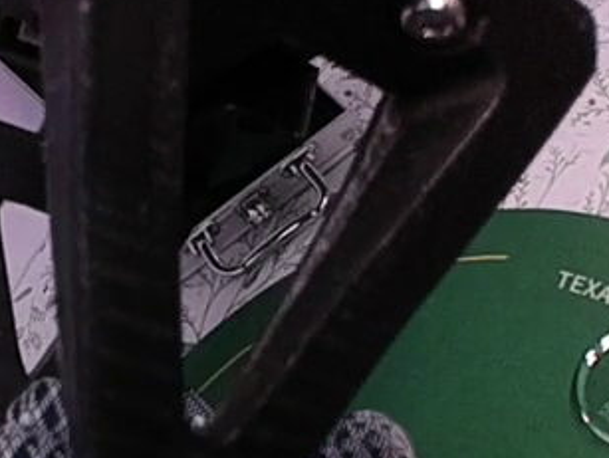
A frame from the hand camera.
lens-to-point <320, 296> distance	2.7 inches.
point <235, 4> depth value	2.5 inches.
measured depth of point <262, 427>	2.5 inches.
